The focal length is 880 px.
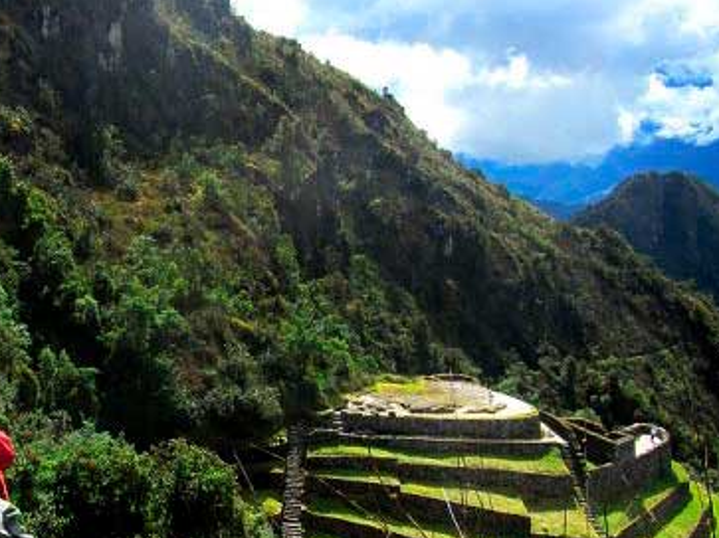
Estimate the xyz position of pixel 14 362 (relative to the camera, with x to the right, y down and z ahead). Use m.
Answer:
(-13.79, 3.70, 33.64)

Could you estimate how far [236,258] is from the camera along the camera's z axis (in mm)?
57058

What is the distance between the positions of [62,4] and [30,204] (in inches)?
936

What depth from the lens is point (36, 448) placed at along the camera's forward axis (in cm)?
2331

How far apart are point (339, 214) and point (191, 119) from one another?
45.5ft

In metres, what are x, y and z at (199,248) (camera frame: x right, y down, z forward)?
(-10.08, -1.34, 55.18)

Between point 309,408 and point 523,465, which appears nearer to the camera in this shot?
point 523,465

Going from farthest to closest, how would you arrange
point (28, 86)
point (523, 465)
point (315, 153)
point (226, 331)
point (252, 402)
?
point (315, 153) → point (28, 86) → point (226, 331) → point (252, 402) → point (523, 465)

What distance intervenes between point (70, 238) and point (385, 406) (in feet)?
69.0

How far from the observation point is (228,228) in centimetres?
5901

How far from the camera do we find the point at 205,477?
18.8m

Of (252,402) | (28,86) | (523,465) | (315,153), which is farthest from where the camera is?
(315,153)

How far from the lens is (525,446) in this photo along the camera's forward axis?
32.4m

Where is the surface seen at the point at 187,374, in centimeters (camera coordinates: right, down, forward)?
(-836, 513, 4219)

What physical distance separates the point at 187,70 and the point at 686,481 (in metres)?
47.9

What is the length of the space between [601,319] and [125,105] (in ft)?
147

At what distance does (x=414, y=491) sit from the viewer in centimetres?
2830

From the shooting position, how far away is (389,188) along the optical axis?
7897 centimetres

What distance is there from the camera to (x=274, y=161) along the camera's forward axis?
70729 mm

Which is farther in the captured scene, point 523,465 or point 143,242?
point 143,242

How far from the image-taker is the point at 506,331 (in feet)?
250

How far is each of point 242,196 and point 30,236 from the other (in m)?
20.5
